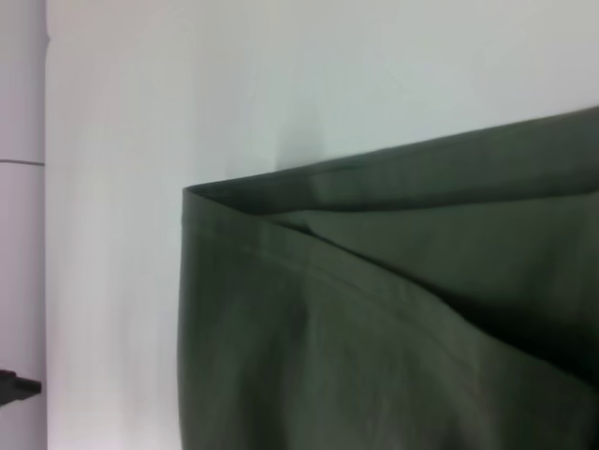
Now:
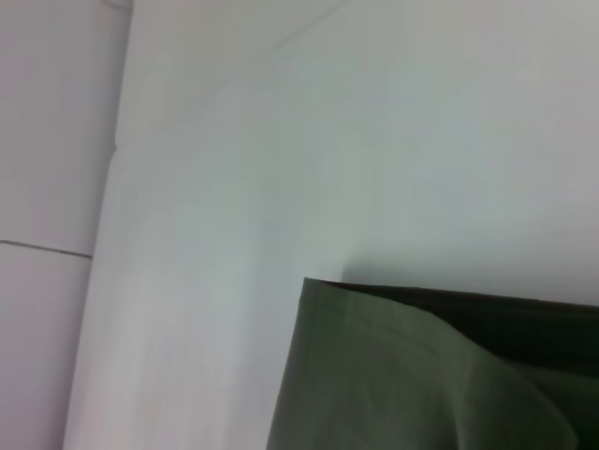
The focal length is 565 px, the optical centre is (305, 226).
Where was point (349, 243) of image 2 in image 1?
[288, 78]
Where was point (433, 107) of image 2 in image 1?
out of view
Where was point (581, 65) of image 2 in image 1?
out of view
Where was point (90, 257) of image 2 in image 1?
[43, 164]
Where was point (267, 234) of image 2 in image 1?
[204, 93]
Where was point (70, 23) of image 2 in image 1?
out of view
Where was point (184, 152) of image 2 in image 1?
[114, 25]
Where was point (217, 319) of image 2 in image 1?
[166, 197]
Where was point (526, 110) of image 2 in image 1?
out of view
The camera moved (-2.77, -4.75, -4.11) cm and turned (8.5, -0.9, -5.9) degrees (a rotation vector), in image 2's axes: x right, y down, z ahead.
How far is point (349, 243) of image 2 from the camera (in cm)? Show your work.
In image 1: (288, 78)
Lens distortion: small
Without the rotation = (288, 78) rotated by (-8.5, 0.9, 5.9) degrees = (308, 164)
Disparity in y = 164 − 243 = -79 px
Pixels from centre = 164 − 226 = -62 px
Depth = (focal length × move down − pixels from centre × move ahead) / disparity = (565 × (-4.75) − (-62) × (-4.11)) / (-79) = (-2683.75 − 254.82) / (-79) = -2938.57 / (-79) = 37.2 cm
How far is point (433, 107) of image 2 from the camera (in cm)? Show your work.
In image 1: out of view, so can't triangulate
Depth by eye ≈ 34.0 cm
